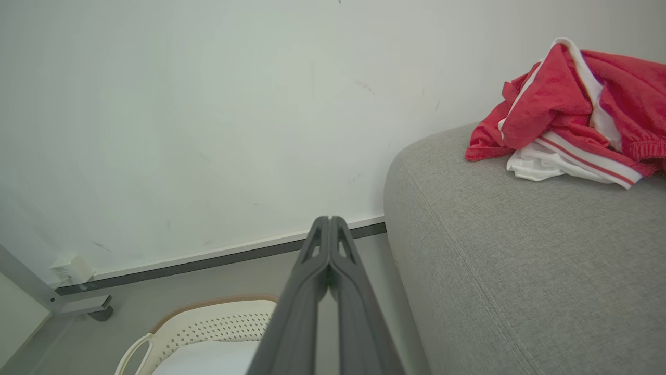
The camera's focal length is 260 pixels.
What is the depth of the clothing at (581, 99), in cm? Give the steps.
Physical size: about 13.2 cm
Opposite edges: (562, 174), (594, 51)
Apparent size = sqrt((594 - 562)^2 + (174 - 51)^2) = 127 px
Distance = focal length * physical size / apparent size = 260 * 13.2 / 127 = 27.0 cm
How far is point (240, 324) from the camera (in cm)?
55.1
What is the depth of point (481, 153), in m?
0.342
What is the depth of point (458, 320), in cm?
24.5
